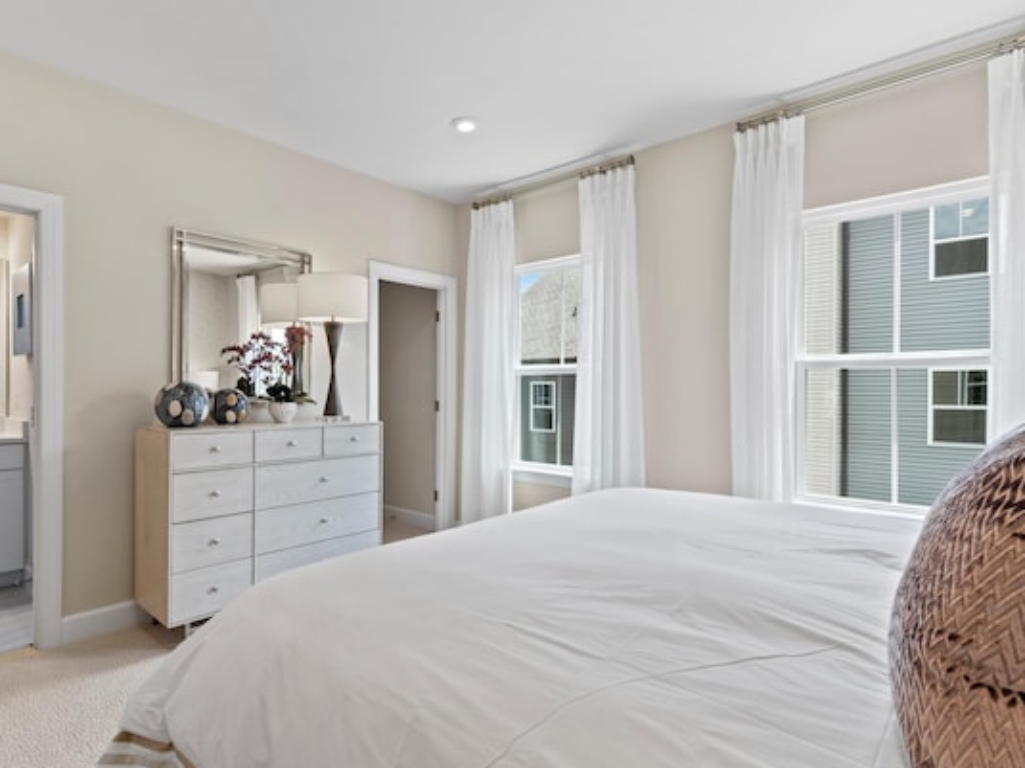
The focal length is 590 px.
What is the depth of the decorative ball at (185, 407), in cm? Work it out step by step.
Endpoints: (154, 404), (210, 404)
Real span ≈ 27.3 cm
Span in the image = 210 - 154 = 56 px
Depth = focal length * real span / span in the image = 590 * 27.3 / 56 = 287.6 cm
